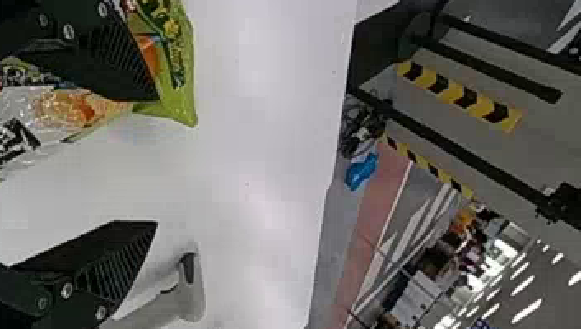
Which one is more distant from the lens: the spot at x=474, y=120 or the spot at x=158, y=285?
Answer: spot at x=474, y=120
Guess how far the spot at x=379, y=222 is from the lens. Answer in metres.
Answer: 4.67
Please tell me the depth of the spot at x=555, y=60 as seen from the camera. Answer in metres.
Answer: 2.13
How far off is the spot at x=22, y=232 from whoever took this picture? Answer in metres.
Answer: 0.33
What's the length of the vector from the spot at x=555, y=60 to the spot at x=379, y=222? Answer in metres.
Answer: 2.91
